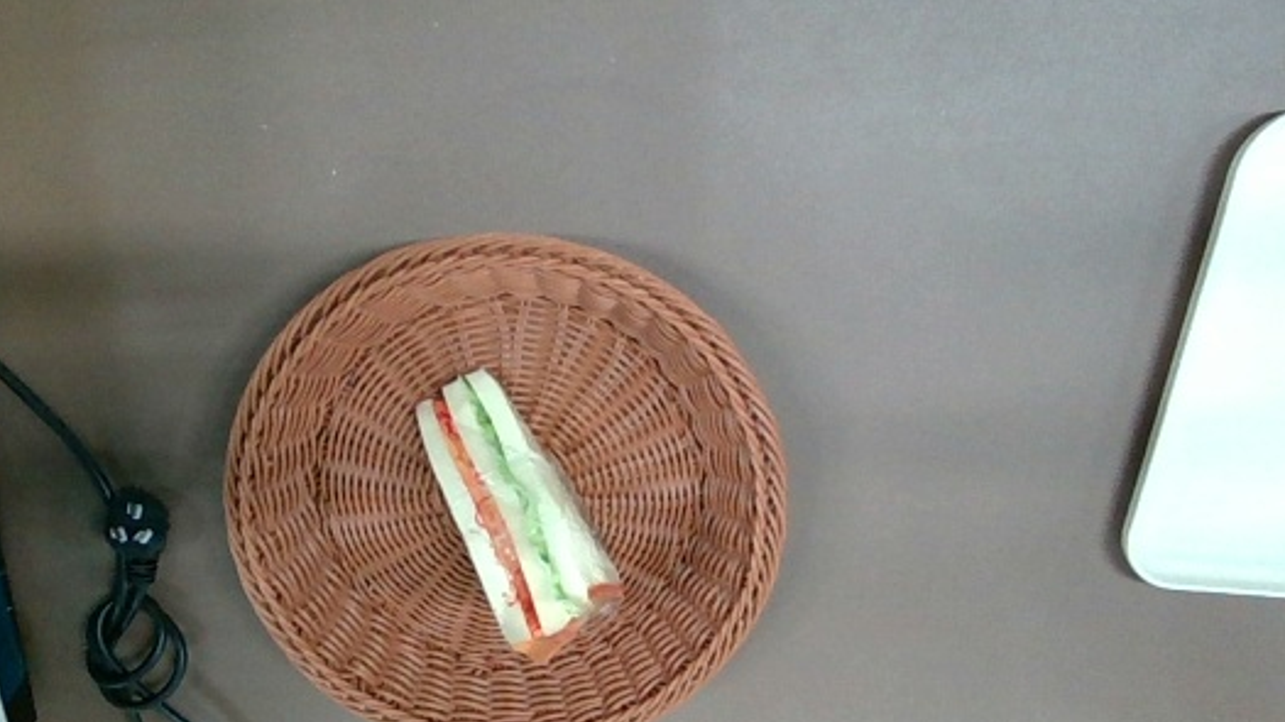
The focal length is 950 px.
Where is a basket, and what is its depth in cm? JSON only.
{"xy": [326, 576], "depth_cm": 54.8}
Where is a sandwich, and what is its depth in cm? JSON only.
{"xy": [515, 512], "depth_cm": 45.8}
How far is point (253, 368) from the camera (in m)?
0.535
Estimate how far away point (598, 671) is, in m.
0.556
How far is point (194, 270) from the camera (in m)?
0.520
